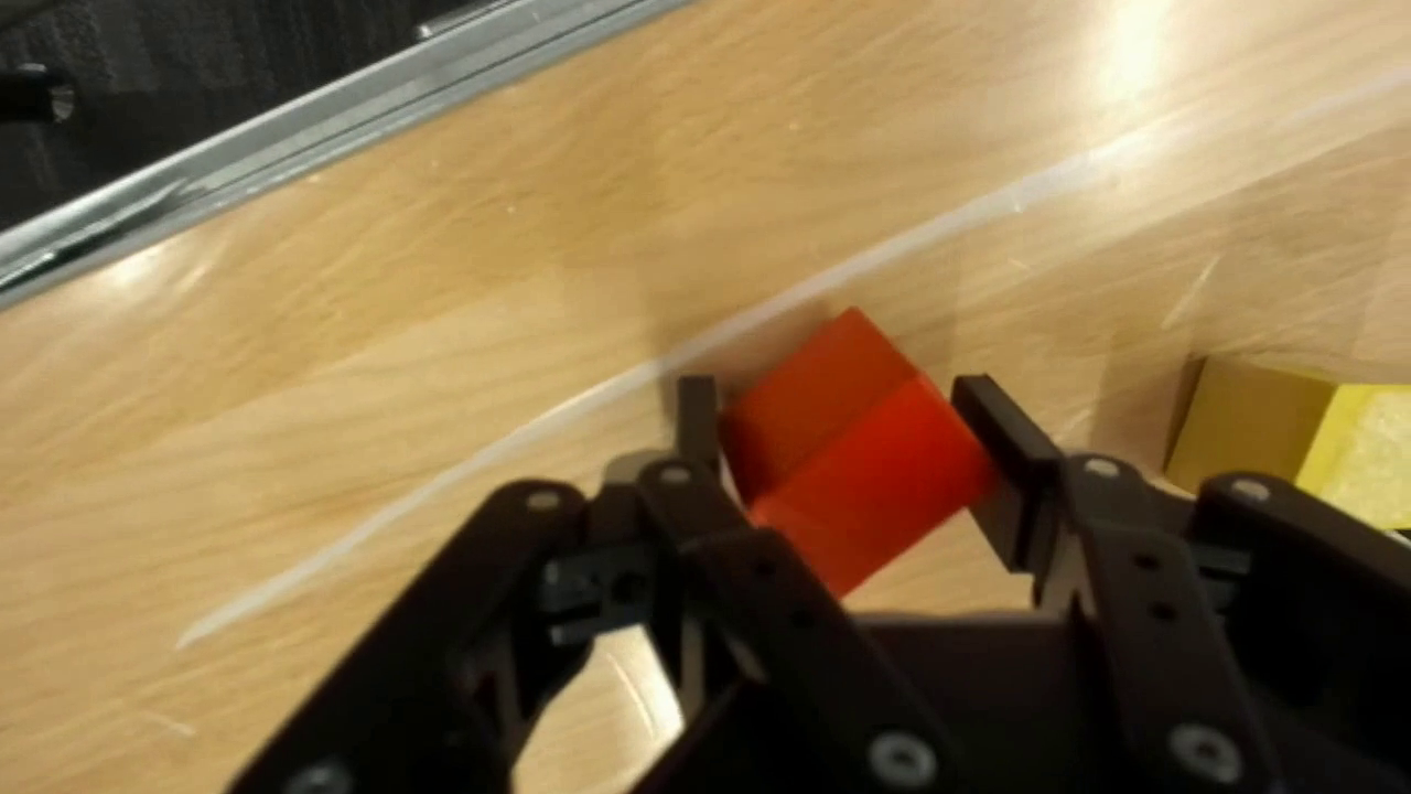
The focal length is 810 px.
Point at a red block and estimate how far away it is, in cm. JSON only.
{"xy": [860, 461], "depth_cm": 13.7}
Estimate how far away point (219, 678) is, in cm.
17.6
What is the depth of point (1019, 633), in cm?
9.2
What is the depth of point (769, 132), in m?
0.146
